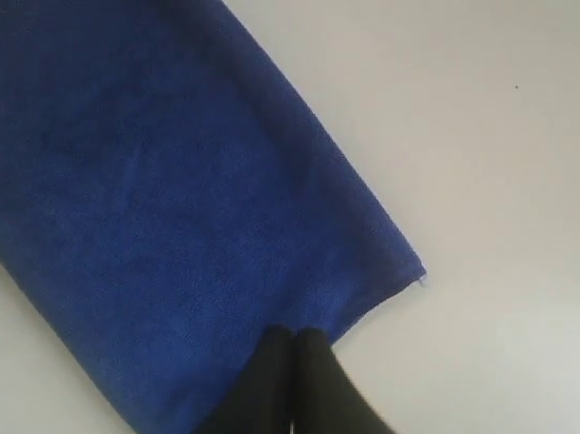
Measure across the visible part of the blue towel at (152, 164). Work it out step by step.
Real size ≈ 16.2 cm
Endpoints: (8, 271), (278, 72)
Size in pixels = √((278 - 8)² + (271 - 72)²) = 335 px
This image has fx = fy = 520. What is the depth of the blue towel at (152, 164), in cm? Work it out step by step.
Distance = focal length · real size / size in pixels = 520 · 16.2 / 335 = 25.1 cm
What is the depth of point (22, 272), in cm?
24.8
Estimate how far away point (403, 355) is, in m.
0.280
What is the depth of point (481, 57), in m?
0.305
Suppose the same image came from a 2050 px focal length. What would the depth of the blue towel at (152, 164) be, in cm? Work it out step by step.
Distance = focal length · real size / size in pixels = 2050 · 16.2 / 335 = 99.1 cm
